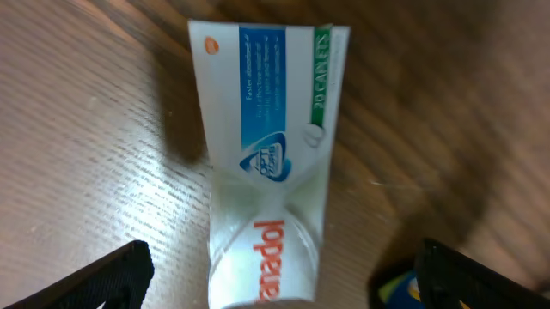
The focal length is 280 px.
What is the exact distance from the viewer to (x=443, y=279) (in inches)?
3.14

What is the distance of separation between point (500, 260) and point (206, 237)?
0.188 meters

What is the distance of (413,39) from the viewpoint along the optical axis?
12.4 cm

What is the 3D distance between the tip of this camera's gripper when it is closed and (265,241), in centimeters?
1.4

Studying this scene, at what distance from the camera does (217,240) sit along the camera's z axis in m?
0.109

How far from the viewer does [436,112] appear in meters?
0.138

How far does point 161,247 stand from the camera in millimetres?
143

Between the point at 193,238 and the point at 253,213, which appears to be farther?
the point at 193,238

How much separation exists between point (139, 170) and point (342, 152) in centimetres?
9.6

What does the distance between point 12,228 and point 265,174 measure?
0.126 metres

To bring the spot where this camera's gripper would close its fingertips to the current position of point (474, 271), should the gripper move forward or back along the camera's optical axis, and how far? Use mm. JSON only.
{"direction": "back", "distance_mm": 26}

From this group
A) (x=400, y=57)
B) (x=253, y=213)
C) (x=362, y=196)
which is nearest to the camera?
(x=253, y=213)

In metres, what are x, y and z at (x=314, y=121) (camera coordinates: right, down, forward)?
(0.013, -0.012, 0.096)

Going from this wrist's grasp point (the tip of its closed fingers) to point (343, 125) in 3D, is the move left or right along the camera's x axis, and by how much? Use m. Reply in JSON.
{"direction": "right", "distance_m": 0.033}

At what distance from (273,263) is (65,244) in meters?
0.104

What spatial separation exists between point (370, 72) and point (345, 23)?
0.080 ft

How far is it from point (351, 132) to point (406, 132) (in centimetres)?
2.9

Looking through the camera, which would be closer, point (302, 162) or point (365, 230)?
point (302, 162)

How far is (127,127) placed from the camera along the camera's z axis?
0.396 ft

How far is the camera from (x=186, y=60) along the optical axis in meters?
0.115

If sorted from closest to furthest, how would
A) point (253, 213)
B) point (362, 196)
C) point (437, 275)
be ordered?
point (437, 275)
point (253, 213)
point (362, 196)

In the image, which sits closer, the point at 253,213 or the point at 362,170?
the point at 253,213

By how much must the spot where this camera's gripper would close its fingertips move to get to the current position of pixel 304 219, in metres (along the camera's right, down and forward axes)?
(0.012, -0.008, 0.015)

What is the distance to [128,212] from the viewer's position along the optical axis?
134mm

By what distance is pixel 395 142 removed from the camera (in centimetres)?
14.0

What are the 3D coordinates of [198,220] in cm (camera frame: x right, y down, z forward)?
(-3.9, 3.3, 14.1)

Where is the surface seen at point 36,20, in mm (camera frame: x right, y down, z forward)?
(-90, -50, 103)
